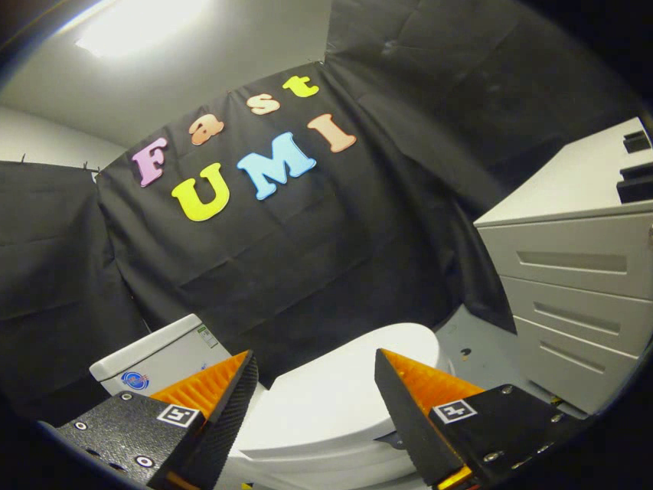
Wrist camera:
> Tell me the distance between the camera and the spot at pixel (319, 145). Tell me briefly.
About 1.23 m from the camera.
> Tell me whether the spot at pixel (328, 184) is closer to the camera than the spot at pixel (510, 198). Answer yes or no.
No
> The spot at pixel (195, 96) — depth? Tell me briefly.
Depth: 1.54 m.
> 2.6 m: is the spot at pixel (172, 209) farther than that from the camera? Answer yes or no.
No
